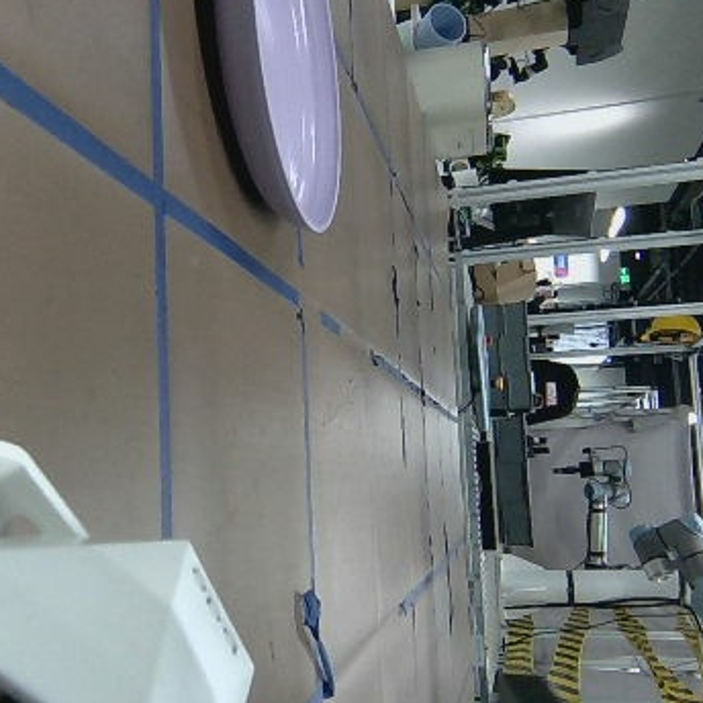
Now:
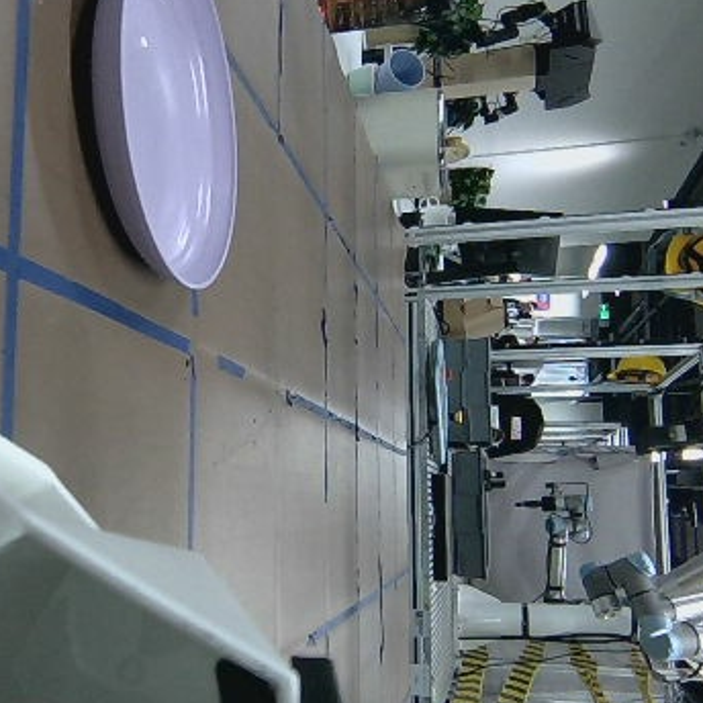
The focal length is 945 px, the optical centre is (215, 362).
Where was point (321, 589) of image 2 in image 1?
[406, 557]
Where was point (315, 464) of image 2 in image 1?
[395, 429]
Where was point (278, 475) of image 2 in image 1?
[369, 437]
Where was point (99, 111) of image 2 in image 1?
[225, 35]
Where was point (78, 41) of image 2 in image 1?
out of view
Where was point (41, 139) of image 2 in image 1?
[175, 64]
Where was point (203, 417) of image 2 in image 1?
[312, 374]
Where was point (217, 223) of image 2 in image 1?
[323, 166]
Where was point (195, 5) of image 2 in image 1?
out of view
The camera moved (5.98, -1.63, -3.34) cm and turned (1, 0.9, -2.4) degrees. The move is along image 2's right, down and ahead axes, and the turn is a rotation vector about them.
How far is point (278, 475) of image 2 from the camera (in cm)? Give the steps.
Same point in image 1: (369, 437)
Lens distortion: small
Without the rotation = (369, 437) rotated by (-1, -0.9, 2.4) degrees = (350, 459)
Parallax in x = 350 - 278 = 72 px
Pixels from centre = 350 - 215 = 135 px
Depth = (focal length * move right - pixels from centre * move ahead) / parallax = (945 * 5.98 - 135 * (-3.34)) / 72 = (5651.1 - (-450.9)) / 72 = 6102 / 72 = 84.8 cm
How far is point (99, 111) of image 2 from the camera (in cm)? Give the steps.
Same point in image 1: (225, 35)
Lens distortion: small
Without the rotation = (225, 35) rotated by (-1, -0.9, 2.4) degrees = (223, 54)
Parallax in x = 223 - 99 = 124 px
Pixels from centre = 223 - 215 = 8 px
Depth = (focal length * move right - pixels from centre * move ahead) / parallax = (945 * 5.98 - 8 * (-3.34)) / 124 = (5651.1 - (-26.72)) / 124 = 5677.82 / 124 = 45.8 cm
